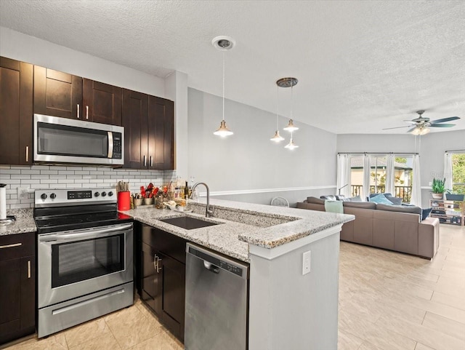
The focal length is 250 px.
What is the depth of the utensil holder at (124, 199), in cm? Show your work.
Edges: (124, 190), (124, 211)
Physical span: about 24.7 cm
Span in pixels = 211 - 190 = 21 px
Depth = focal length * physical span / span in pixels = 250 * 24.7 / 21 = 294.0 cm
